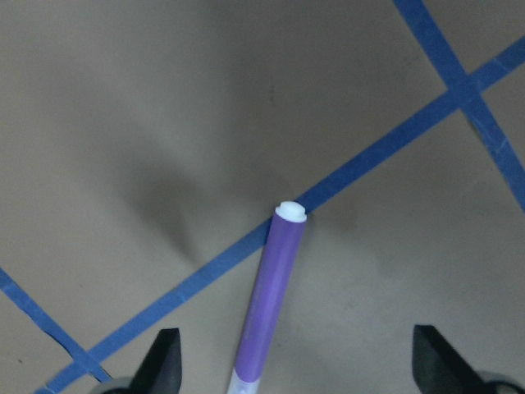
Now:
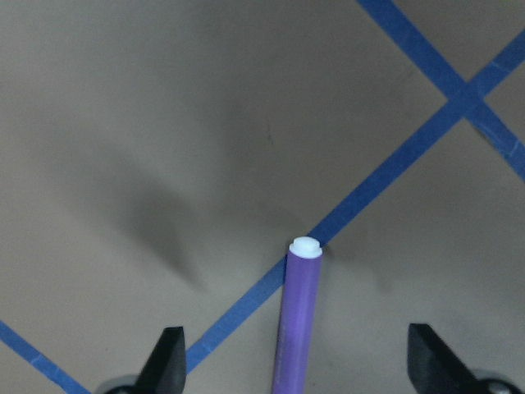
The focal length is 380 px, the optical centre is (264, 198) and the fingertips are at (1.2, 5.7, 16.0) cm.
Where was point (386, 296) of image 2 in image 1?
[360, 270]
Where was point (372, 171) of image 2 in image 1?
[365, 148]
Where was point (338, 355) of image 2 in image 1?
[306, 319]
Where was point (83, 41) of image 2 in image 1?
out of view
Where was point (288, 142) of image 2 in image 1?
[289, 106]
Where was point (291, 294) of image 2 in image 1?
[271, 255]
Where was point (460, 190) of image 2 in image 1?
[445, 179]
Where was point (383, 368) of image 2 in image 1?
[347, 338]
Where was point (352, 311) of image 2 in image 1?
[326, 279]
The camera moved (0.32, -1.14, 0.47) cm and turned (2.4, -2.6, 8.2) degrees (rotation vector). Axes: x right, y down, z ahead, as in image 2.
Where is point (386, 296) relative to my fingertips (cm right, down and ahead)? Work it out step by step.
Same point in image 1: (360, 270)
Lens distortion: small
Corrected for the turn = (360, 270) rotated by (-2.4, 2.6, -8.2) degrees = (390, 272)
Shift in y = 272 - 296 = -24 px
Pixels from centre = 272 - 198 = 74 px
Depth = (focal length · move down - pixels from centre · move ahead) / shift = (380 · (-1.14) - 74 · 0.47) / (-24) = (-433.2 - 34.78) / (-24) = -467.98 / (-24) = 19.5 cm
Right of the camera = (x - centre x) · depth / focal length = (386 - 264) · 19.5 / 380 = 6.3 cm
Down from the camera = (y - centre y) · depth / focal length = (296 - 198) · 19.5 / 380 = 5.0 cm
From the fingertips = (right, down, depth) - fingertips = (6.3, 5.0, 19.5) - (1.2, 5.7, 16.0) = (5.1, -0.7, 3.5) cm
Between the fingers? no
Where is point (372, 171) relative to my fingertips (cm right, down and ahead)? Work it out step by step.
Same point in image 1: (365, 148)
Lens distortion: small
Corrected for the turn = (365, 148) rotated by (-2.4, 2.6, -8.2) degrees = (376, 148)
Shift in y = 148 - 171 = -23 px
Pixels from centre = 148 - 198 = -50 px
Depth = (focal length · move down - pixels from centre · move ahead) / shift = (380 · (-1.14) - (-50) · 0.47) / (-23) = (-433.2 - (-23.5)) / (-23) = -409.7 / (-23) = 17.8 cm
Right of the camera = (x - centre x) · depth / focal length = (372 - 264) · 17.8 / 380 = 5.1 cm
Down from the camera = (y - centre y) · depth / focal length = (171 - 198) · 17.8 / 380 = -1.3 cm
From the fingertips = (right, down, depth) - fingertips = (5.1, -1.3, 17.8) - (1.2, 5.7, 16.0) = (3.9, -7.0, 1.8) cm
Between the fingers? no
